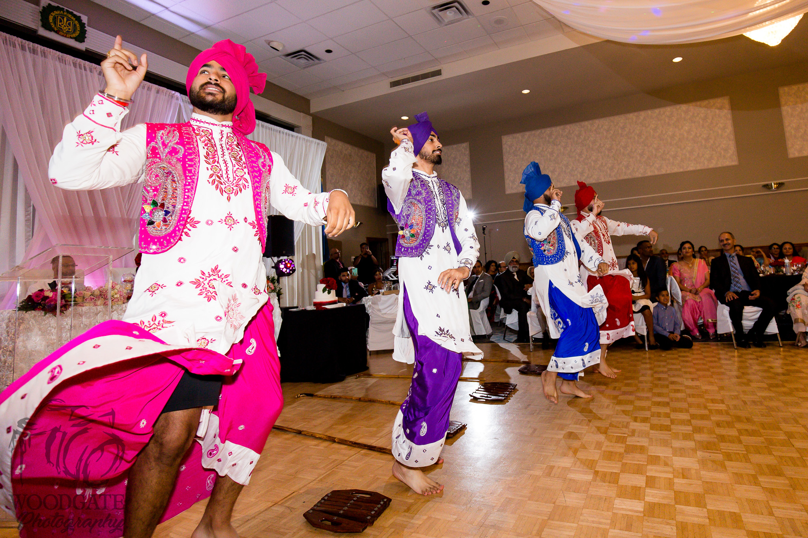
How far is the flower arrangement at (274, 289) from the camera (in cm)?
597.3
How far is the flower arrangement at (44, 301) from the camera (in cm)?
233.4
